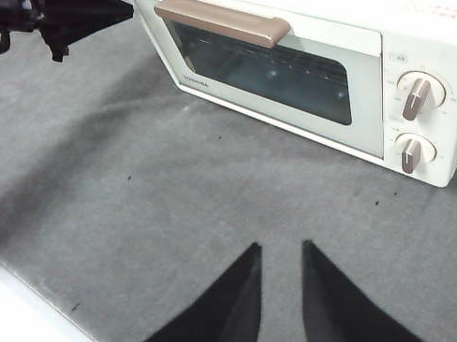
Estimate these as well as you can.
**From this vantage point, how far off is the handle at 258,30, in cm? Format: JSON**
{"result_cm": 34.2}

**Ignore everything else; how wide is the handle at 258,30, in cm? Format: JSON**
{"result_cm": 2.4}

